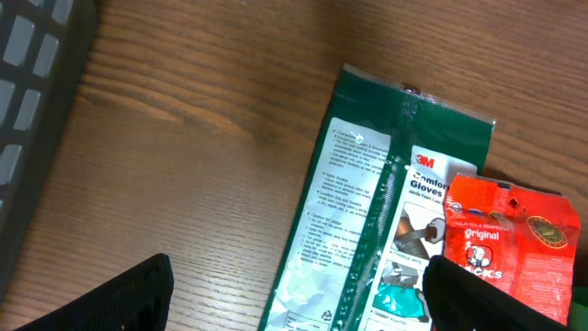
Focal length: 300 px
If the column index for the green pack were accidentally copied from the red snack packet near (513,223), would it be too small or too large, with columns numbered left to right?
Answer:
too large
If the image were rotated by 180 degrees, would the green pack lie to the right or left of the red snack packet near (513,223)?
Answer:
right
